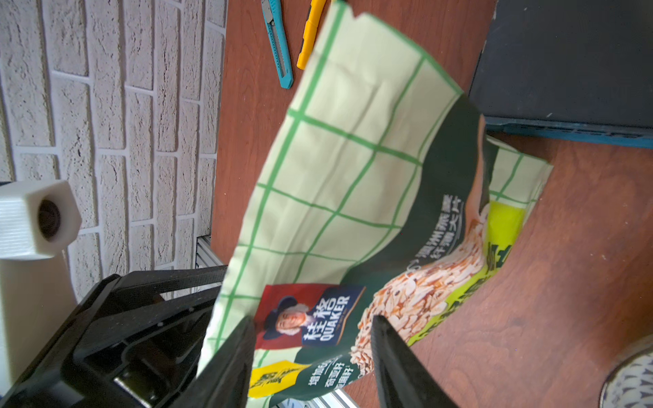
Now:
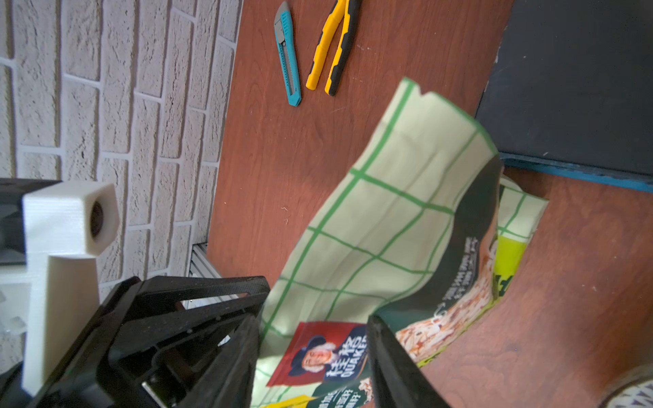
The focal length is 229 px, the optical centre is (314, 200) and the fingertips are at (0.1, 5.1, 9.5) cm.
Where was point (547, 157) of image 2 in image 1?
[550, 118]
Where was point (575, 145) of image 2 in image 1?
[582, 102]
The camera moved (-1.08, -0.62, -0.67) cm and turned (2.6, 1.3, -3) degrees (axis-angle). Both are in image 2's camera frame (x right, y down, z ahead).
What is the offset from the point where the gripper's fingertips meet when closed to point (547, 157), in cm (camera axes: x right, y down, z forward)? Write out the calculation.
Match in image 1: (550, 118)
Lens distortion: small, but non-square pixels can throw off triangulation
Estimated depth ≈ 15.5 cm
Right of the camera ≈ 15.8 cm
Down from the camera ≈ -2.7 cm
Offset = (right, down, depth) − fingertips = (15.8, -2.7, 15.5) − (0.1, 5.1, 9.5) = (15.7, -7.8, 6.0) cm
If I closed now, would that point be between the fingertips? no
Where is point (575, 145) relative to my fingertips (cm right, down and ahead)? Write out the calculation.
Match in image 1: (582, 102)
Lens distortion: small, but non-square pixels can throw off triangulation
Estimated depth ≈ 14.7 cm
Right of the camera ≈ 16.8 cm
Down from the camera ≈ -3.3 cm
Offset = (right, down, depth) − fingertips = (16.8, -3.3, 14.7) − (0.1, 5.1, 9.5) = (16.7, -8.4, 5.2) cm
If I closed now, would that point be between the fingertips? no
